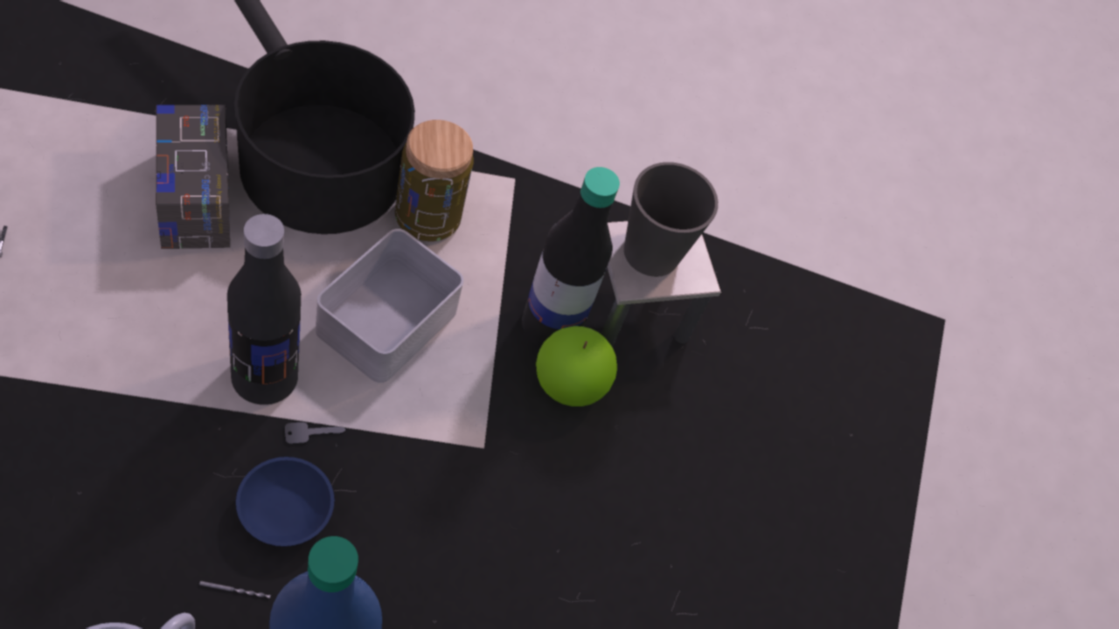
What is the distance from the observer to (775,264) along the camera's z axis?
4.495 feet

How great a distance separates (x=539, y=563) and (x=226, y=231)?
0.43 m

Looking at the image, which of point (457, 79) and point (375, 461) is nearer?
point (375, 461)

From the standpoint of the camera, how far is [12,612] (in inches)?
40.93

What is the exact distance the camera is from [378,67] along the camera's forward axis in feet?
4.26

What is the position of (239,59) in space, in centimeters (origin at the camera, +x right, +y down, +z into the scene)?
(-58.9, -47.0, 240.4)

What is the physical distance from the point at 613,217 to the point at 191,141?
429 millimetres

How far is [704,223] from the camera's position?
1172 mm

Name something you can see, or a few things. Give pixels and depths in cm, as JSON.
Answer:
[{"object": "key", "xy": [304, 432], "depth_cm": 116.5}]

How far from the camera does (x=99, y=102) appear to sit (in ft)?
4.32

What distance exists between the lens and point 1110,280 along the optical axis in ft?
8.27

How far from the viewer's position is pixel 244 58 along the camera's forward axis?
2.41 meters

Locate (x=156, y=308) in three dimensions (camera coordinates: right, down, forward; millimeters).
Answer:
(-373, -5, 1205)

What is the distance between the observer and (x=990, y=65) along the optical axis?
2.78 meters

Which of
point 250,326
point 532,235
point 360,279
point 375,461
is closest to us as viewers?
point 250,326

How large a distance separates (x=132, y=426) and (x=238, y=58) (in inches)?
55.22

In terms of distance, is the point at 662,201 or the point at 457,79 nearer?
the point at 662,201

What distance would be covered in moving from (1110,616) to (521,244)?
136.4 cm
